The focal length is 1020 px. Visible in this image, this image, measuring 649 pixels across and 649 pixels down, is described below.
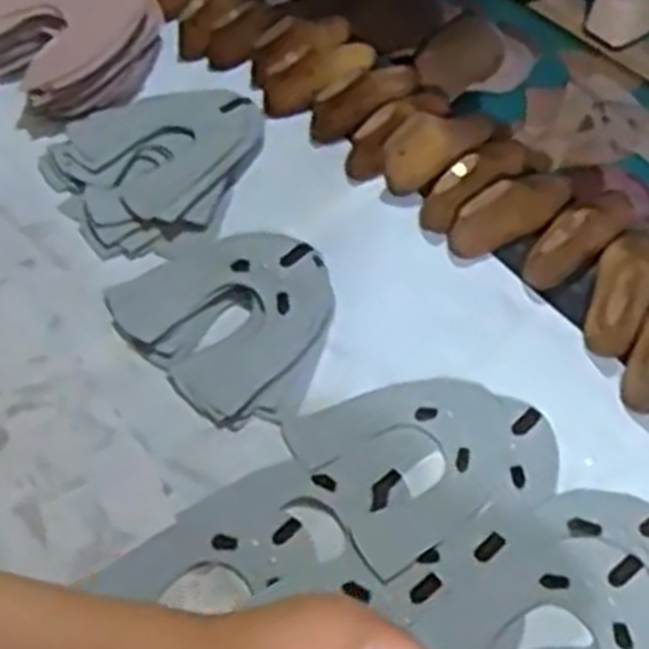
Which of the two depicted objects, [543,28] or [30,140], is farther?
[543,28]

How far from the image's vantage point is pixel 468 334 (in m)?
0.904

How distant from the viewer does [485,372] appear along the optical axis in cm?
87.5

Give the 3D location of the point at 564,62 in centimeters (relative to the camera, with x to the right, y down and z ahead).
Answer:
(30.6, -33.4, 130.6)

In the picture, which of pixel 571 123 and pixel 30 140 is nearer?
pixel 30 140

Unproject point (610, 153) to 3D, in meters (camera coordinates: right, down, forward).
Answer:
(0.345, -0.208, 1.247)

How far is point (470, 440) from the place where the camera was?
0.825 metres

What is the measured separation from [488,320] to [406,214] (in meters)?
0.145

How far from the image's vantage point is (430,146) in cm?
97.9

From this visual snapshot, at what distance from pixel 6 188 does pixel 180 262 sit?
0.716 feet

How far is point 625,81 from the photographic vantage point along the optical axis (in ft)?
4.269

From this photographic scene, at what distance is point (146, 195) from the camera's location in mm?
988

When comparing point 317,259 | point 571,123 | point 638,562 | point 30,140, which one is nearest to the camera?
point 638,562

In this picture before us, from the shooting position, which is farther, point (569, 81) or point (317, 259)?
point (569, 81)

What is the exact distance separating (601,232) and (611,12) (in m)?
0.201

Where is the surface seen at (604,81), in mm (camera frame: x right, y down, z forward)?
(352, -307, 1294)

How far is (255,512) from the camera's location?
0.790 m

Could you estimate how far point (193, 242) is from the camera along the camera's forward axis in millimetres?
955

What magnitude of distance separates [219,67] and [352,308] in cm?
38.2

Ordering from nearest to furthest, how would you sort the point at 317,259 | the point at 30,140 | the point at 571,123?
1. the point at 317,259
2. the point at 30,140
3. the point at 571,123

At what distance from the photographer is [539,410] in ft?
2.749

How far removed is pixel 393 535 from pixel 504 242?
31.1 centimetres

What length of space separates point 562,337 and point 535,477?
149 mm
